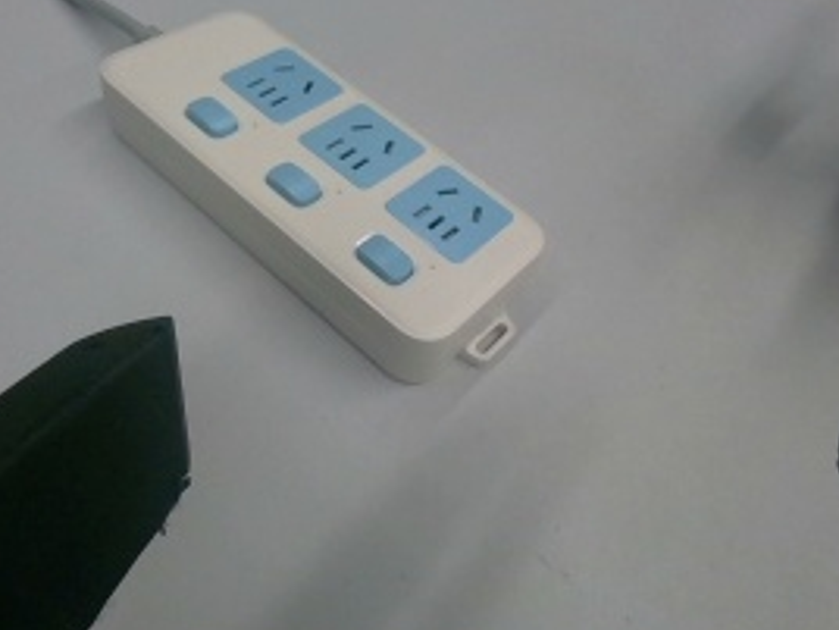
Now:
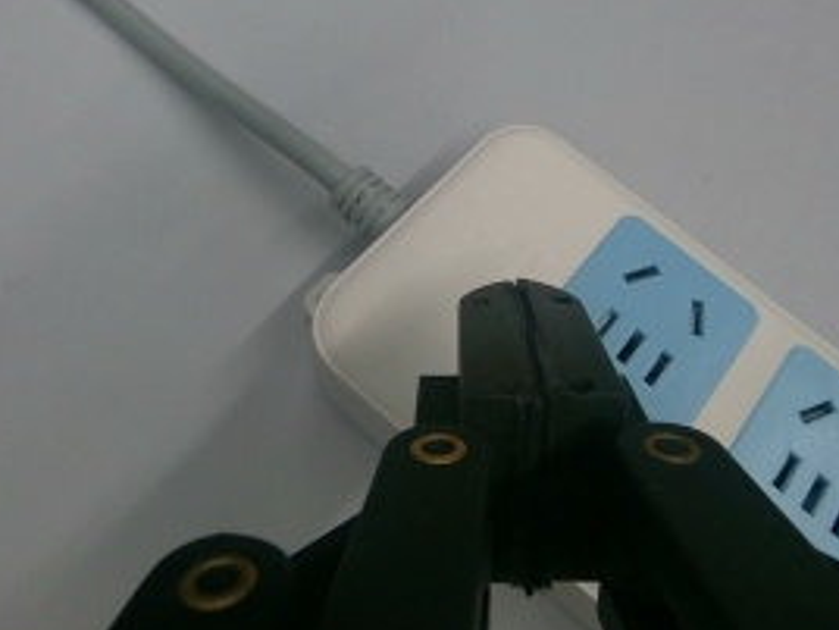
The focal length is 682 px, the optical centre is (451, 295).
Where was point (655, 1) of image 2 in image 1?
[366, 0]
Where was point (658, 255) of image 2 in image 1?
[296, 62]
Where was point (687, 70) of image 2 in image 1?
[376, 31]
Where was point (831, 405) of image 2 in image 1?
[370, 126]
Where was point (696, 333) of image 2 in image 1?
[305, 92]
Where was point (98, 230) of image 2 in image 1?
[5, 57]
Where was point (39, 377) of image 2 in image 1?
out of view
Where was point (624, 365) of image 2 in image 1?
[261, 98]
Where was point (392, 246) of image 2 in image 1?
[152, 43]
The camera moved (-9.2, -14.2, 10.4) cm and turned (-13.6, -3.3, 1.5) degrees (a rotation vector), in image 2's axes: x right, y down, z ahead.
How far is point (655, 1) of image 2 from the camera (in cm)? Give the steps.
Match in image 1: (366, 0)
Lens distortion: small
Without the rotation = (366, 0) rotated by (13.6, 3.3, -1.5) degrees = (385, -214)
Parallax in x = 385 - 655 = -270 px
Pixels from centre = 385 - 451 = -66 px
Depth = (focal length * move right - pixels from centre * move ahead) / parallax = (682 * (-9.2) - (-66) * 10.4) / (-270) = (-6274.4 - (-686.4)) / (-270) = -5588 / (-270) = 20.7 cm
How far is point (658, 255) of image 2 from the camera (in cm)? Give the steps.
Match in image 1: (296, 62)
Lens distortion: small
Without the rotation = (296, 62) rotated by (13.6, 3.3, -1.5) degrees = (312, -130)
Parallax in y = -130 - 255 = -385 px
Pixels from centre = -130 - 295 = -425 px
Depth = (focal length * move down - pixels from centre * move ahead) / parallax = (682 * (-14.2) - (-425) * 10.4) / (-385) = (-9684.4 - (-4420)) / (-385) = -5264.4 / (-385) = 13.7 cm
